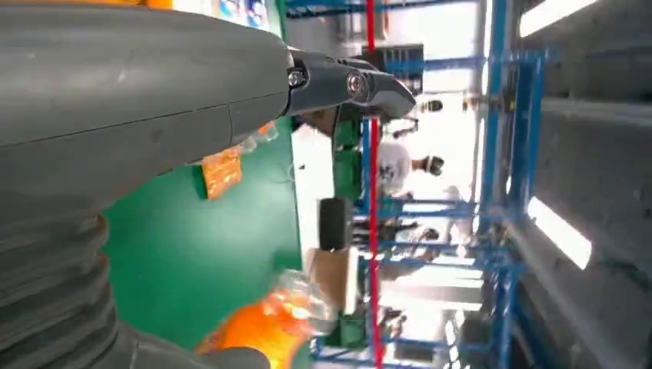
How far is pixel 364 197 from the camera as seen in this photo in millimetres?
2780

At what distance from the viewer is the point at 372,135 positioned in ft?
8.122

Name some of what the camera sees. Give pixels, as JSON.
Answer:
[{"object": "bottle", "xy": [262, 330]}]
